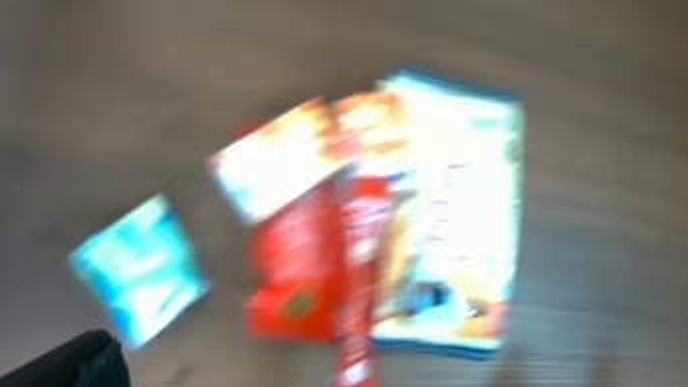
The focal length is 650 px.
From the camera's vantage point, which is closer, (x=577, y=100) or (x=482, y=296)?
(x=482, y=296)

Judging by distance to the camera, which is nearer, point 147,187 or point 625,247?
point 147,187

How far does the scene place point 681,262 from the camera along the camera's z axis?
64.4 centimetres

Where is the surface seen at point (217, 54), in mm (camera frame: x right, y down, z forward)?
(-90, -101, 481)

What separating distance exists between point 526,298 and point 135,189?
1.088 ft

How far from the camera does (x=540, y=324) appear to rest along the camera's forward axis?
1.860 ft

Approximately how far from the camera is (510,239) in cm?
52.9

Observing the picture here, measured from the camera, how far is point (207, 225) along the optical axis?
1.536ft

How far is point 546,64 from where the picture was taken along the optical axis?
1.965ft

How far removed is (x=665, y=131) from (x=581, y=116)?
0.123 m

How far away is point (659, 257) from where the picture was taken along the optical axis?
0.632 meters

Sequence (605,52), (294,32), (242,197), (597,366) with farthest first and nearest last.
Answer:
(605,52), (597,366), (294,32), (242,197)

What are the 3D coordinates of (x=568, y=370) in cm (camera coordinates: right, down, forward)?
(20.4, 16.1, 57.4)

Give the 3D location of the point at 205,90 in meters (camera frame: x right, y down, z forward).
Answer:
(-0.097, -0.074, 0.476)

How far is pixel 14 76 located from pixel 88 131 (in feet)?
0.175

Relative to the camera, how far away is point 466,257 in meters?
0.515

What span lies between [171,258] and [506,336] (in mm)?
290

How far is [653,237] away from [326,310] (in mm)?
374

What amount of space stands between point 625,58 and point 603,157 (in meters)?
0.118

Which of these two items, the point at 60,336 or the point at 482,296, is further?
the point at 482,296

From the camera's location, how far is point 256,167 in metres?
0.423

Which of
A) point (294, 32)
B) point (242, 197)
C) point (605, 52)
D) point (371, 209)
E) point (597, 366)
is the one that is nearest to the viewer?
point (242, 197)

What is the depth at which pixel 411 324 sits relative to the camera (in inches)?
18.74
